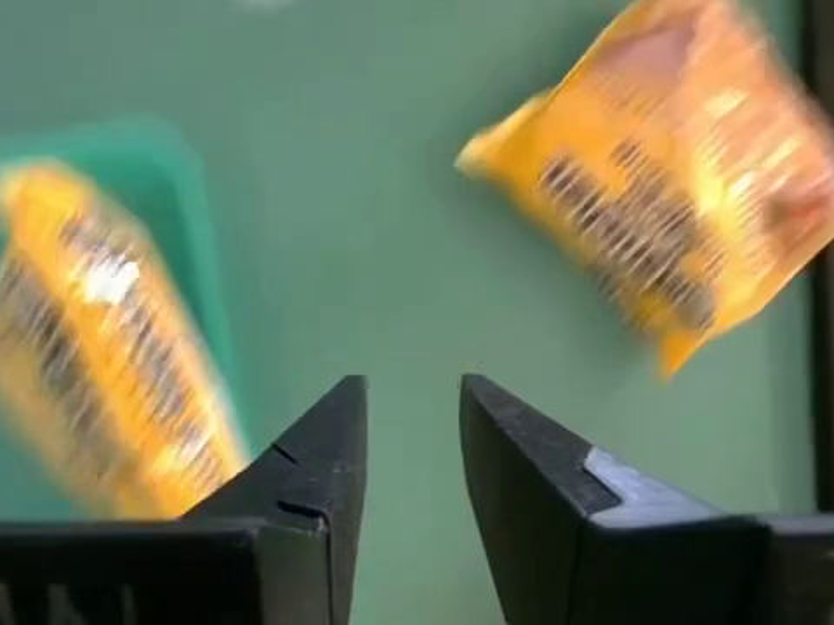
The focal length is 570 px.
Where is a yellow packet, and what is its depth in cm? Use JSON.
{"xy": [675, 164], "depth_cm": 23.2}
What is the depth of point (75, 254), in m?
0.17
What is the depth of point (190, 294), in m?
0.25
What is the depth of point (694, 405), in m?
0.29
